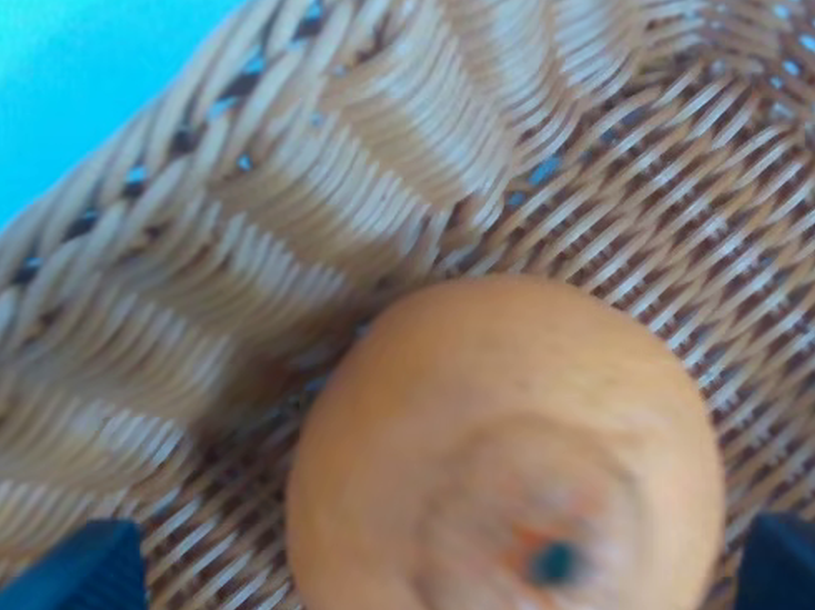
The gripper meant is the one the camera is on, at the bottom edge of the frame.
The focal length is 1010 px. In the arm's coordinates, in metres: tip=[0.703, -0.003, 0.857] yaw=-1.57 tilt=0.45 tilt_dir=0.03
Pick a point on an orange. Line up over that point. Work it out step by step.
Orange: pixel (508, 496)
Where the gripper would land: (439, 551)
Error right in the picture ≈ 0.011 m
Error up in the picture ≈ 0.009 m
Picture right, in the arm's axes = (cos(yaw), sin(yaw)) = (cos(-1.57), sin(-1.57)) = (0.001, -1.000)
Picture up, in the arm's axes = (-sin(yaw), cos(yaw)) = (1.000, 0.001)
Move = error right · picture right + error up · picture up = 0.011 · (0.001, -1.000) + 0.009 · (1.000, 0.001) = (0.009, -0.011) m
New position = tip + move = (0.703, -0.003) + (0.009, -0.011) = (0.712, -0.014) m
Length of the move = √(0.009² + (-0.011)²) = 0.014 m
Lined up before moving (within 0.02 m)? 0.014 < 0.02, so yes
